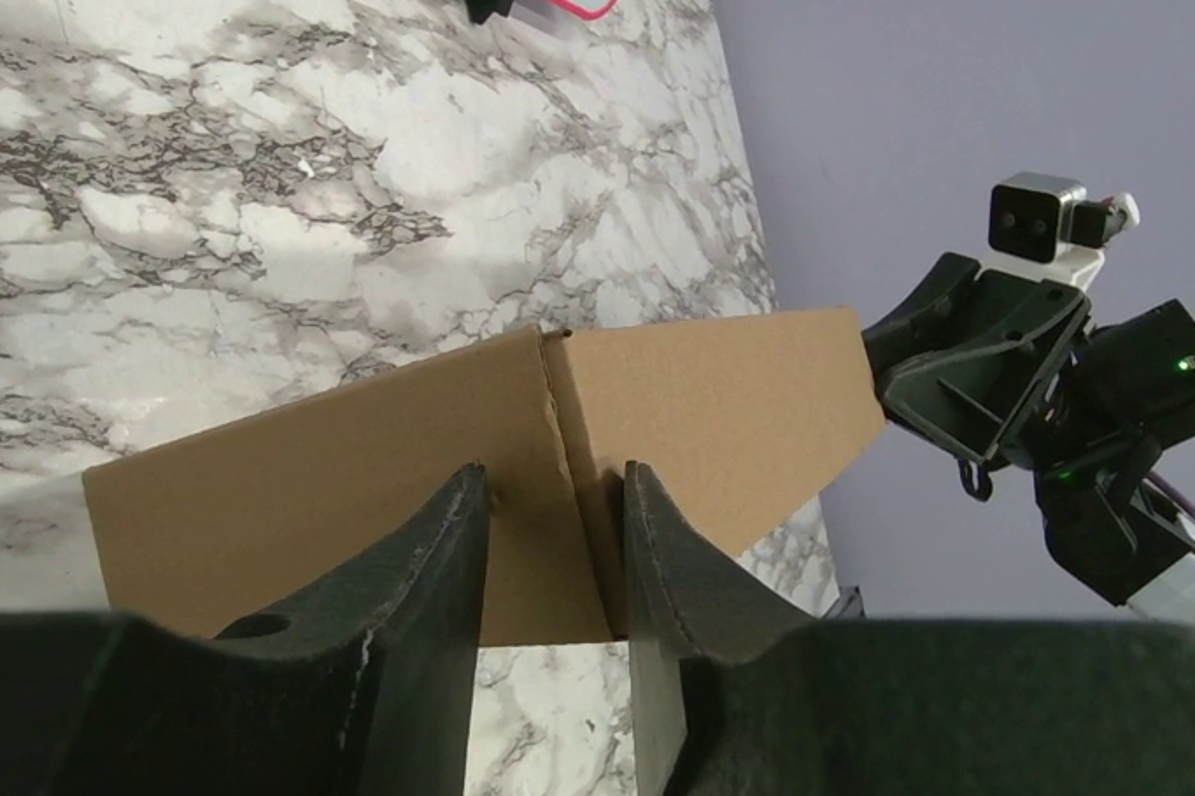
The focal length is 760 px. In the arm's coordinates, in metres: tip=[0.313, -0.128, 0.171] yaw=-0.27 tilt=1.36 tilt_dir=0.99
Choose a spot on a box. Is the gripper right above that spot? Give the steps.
Box: pixel (237, 511)
Where the gripper would land: (550, 480)
Gap right in the picture ≈ -0.014 m
Gap up in the picture ≈ 0.000 m
Picture right, in the arm's axes = (cos(yaw), sin(yaw)) = (cos(-0.27), sin(-0.27)) = (0.964, -0.267)
Picture up, in the arm's axes = (-sin(yaw), cos(yaw)) = (0.267, 0.964)
Move = gap right × picture right + gap up × picture up = -0.014 × (0.964, -0.267) + 0.000 × (0.267, 0.964) = (-0.013, 0.004) m
Goal = tip + move = (0.313, -0.128) + (-0.013, 0.004) = (0.300, -0.124) m
Distance to move = √((-0.013)² + 0.004²) = 0.014 m
Lined up (within 0.02 m)? 0.014 < 0.02, so yes
